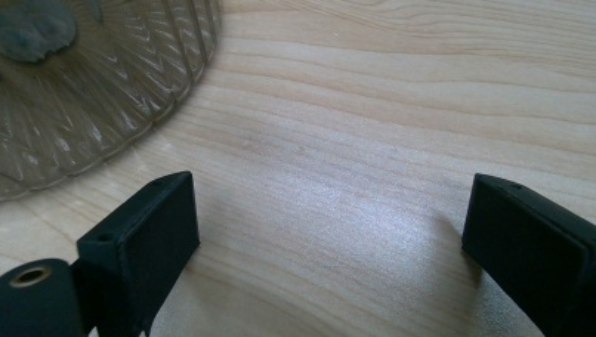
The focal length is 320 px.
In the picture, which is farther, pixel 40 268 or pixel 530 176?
pixel 530 176

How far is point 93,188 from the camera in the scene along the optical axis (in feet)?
0.36

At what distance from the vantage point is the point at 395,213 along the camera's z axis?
10.3cm

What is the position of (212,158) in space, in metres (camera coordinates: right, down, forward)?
(-0.030, -0.003, 0.114)

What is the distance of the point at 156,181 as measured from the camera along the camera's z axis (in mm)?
80

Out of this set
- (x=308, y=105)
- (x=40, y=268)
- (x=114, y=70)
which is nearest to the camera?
(x=40, y=268)

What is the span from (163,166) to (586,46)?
0.18 m

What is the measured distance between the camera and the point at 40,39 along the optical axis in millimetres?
83

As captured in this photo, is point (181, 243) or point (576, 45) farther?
point (576, 45)

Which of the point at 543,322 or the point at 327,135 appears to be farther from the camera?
the point at 327,135

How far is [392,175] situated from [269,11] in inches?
3.93

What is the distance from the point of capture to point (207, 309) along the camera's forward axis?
0.09 metres

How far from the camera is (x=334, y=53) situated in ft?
0.45

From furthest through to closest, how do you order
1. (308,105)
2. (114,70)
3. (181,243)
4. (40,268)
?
(308,105) → (114,70) → (181,243) → (40,268)

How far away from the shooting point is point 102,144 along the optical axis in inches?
4.28

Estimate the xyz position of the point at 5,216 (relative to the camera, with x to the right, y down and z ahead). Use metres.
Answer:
(-0.095, 0.016, 0.104)

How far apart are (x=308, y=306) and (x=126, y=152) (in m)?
0.08

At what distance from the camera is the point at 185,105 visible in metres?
0.13

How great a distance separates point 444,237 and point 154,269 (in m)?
0.08

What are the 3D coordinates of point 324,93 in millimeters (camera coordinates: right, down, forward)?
(11, -30, 128)

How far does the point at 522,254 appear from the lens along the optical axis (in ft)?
0.22

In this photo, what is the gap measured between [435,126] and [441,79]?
2.5 cm

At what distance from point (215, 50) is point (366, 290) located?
113mm
